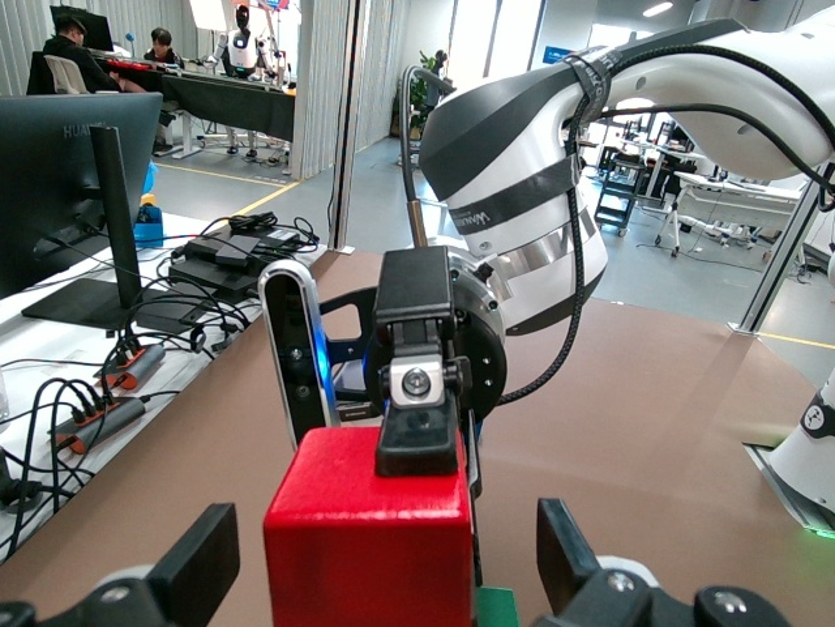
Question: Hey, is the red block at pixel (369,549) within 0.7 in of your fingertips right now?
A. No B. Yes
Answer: A. No

